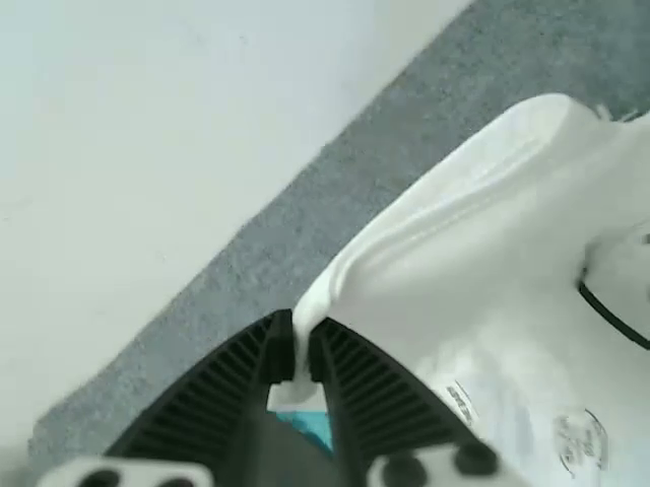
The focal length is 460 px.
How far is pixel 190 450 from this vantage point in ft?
0.266

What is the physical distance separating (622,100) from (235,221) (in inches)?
13.31

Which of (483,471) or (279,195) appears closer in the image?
(483,471)

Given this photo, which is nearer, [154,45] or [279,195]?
[154,45]

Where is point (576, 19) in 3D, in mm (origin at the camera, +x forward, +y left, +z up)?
(313, -173, 154)

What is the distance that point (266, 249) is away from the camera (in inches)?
16.57

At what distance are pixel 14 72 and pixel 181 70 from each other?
111 mm

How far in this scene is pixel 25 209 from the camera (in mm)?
384

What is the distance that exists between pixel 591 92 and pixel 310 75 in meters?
0.217

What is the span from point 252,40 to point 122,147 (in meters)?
0.138

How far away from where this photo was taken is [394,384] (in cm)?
10.0

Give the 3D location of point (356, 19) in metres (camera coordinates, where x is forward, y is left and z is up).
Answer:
(0.380, -0.028, 0.186)

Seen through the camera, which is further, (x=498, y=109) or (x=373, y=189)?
(x=373, y=189)

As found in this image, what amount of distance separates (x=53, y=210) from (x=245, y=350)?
360mm

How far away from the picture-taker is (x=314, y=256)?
38.1 centimetres

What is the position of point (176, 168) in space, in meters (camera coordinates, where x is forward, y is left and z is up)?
(0.414, 0.132, 0.068)

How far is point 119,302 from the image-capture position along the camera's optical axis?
0.500 metres

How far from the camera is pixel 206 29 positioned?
13.40 inches

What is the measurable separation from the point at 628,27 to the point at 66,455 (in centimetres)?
63.6

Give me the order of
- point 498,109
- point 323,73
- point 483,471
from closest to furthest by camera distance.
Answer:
point 483,471 < point 498,109 < point 323,73

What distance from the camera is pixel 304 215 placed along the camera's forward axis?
40.6 centimetres

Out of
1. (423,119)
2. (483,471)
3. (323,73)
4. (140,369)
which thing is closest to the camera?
(483,471)

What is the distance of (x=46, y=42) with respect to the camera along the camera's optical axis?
30.7cm
